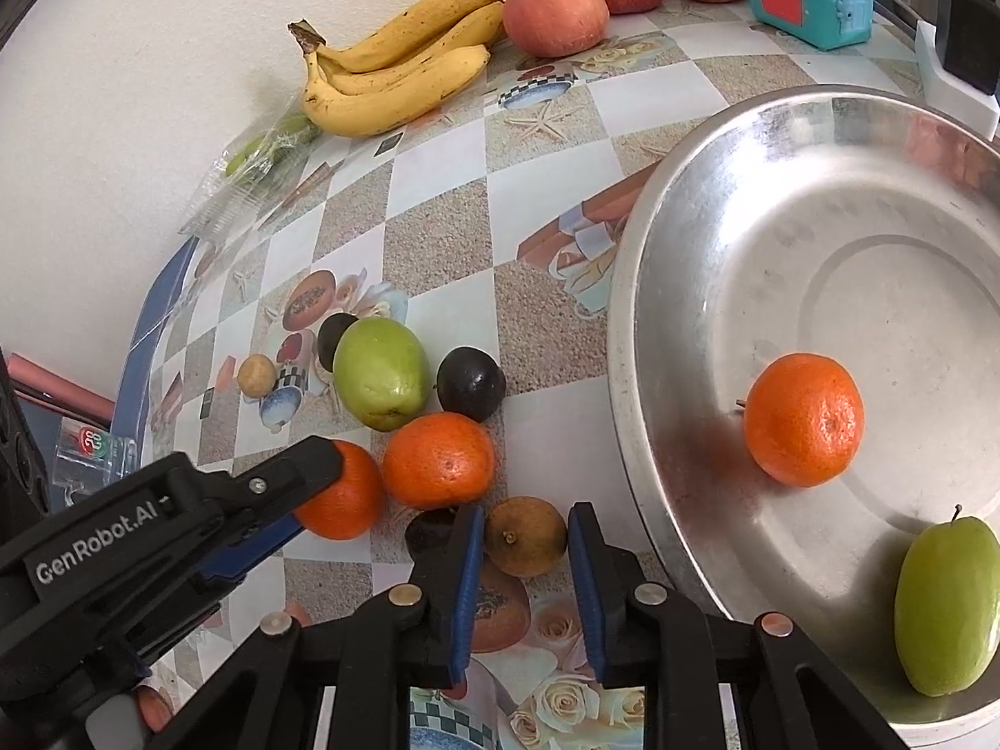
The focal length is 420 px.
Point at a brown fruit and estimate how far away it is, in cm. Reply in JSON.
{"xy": [524, 528], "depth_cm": 12.1}
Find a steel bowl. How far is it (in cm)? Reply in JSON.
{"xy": [850, 226], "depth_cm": 12.0}
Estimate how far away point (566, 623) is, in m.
0.13
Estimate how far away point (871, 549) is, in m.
0.09
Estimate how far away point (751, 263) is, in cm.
13.4
